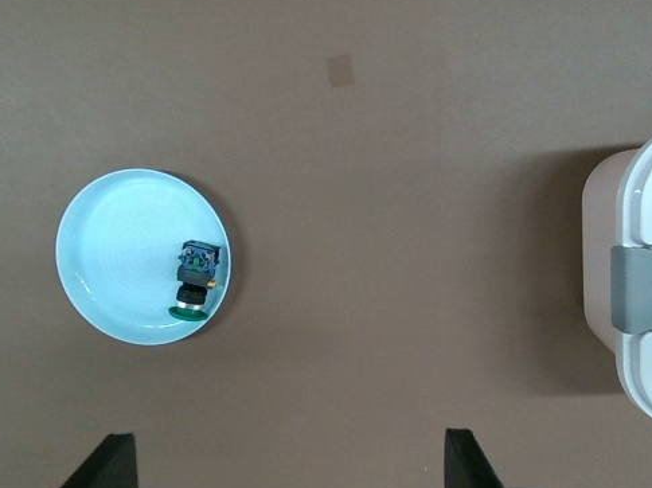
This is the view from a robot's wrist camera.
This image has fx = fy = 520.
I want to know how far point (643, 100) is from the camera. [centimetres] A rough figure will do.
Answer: 50
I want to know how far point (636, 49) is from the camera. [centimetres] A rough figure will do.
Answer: 49
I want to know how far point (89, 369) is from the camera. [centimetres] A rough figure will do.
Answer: 58
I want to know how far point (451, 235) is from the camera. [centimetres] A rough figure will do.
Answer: 53
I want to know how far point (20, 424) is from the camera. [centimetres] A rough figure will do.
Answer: 59
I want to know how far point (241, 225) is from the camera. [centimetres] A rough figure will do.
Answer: 54
